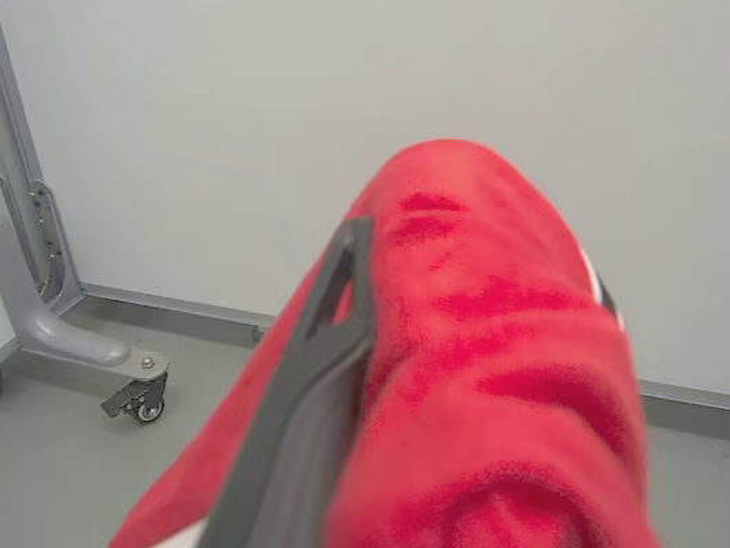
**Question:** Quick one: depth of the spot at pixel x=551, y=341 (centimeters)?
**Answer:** 7.6

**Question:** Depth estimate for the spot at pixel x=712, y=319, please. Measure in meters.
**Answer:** 0.647

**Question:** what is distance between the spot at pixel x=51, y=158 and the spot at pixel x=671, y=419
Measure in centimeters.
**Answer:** 78.3

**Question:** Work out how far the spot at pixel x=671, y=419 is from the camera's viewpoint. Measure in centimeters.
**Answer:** 75.0

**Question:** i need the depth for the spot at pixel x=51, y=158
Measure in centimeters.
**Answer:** 81.6

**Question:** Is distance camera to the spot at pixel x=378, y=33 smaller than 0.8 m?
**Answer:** Yes

